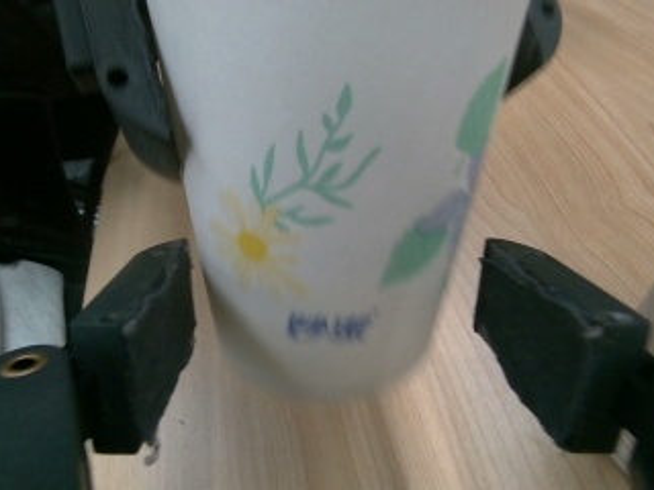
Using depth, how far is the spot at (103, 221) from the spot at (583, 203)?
Approximately 29.8 cm.
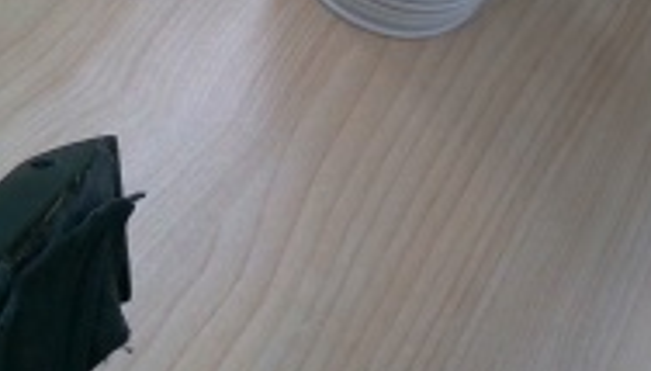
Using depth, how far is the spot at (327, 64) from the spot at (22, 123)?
Approximately 9.3 cm.
